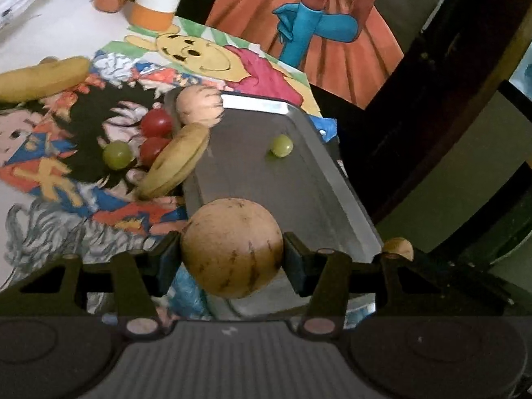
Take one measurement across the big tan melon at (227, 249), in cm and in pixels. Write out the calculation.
True size ≈ 4.7 cm
Opposite edges: (189, 273), (275, 220)
Apparent size = √((275 - 189)² + (273 - 220)²) = 101 px
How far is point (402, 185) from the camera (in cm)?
84.5
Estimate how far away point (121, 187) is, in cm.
24.3
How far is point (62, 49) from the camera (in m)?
0.354
